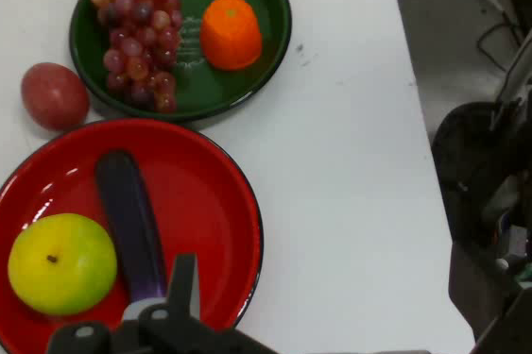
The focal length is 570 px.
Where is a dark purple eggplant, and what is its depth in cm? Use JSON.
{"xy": [128, 212], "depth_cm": 47.2}
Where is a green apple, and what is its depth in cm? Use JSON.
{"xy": [61, 262], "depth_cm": 43.3}
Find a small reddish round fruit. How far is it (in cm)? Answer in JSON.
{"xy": [54, 95], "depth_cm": 50.9}
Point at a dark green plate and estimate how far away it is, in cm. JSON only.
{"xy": [273, 19], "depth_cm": 56.5}
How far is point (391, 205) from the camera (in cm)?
49.4
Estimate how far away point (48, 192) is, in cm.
50.8
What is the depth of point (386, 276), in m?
0.469
